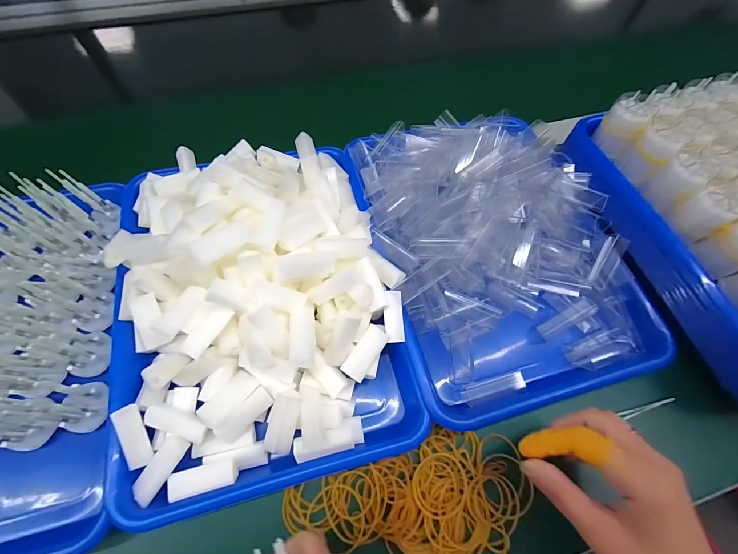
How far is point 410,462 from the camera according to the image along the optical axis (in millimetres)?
276

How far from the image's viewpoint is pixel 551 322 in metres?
0.331

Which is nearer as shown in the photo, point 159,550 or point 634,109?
point 634,109

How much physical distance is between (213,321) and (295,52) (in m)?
1.551

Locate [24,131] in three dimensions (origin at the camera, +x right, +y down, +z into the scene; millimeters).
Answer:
(-629, -266, 609)

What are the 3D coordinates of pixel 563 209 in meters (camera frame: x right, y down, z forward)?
(0.208, -0.072, 0.361)

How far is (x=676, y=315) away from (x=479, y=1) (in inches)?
76.23

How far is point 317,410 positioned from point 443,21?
2.057 meters

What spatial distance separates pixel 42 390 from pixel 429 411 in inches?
12.88

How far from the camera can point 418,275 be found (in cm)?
32.3

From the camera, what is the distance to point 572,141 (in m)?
0.396

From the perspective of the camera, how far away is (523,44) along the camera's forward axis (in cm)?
163.4

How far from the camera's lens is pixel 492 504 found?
0.270 metres

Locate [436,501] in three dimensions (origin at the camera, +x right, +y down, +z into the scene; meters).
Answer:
(0.052, 0.173, 0.258)

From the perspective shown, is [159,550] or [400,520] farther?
[159,550]

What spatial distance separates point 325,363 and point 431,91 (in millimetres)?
1845

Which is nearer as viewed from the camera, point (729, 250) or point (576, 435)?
point (576, 435)

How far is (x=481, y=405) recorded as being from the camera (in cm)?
28.4

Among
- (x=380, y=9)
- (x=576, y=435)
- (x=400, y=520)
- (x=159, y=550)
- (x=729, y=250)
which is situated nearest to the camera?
(x=576, y=435)

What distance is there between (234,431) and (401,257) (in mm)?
209

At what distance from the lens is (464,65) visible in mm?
1652

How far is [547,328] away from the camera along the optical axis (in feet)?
1.084

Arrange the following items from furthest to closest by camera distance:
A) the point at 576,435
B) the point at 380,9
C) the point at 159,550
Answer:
the point at 380,9 → the point at 159,550 → the point at 576,435
